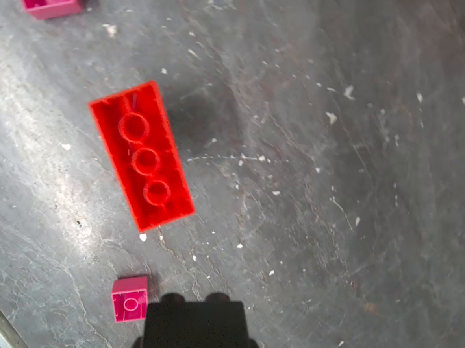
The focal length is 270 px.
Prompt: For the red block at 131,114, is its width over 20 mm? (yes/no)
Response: Yes.

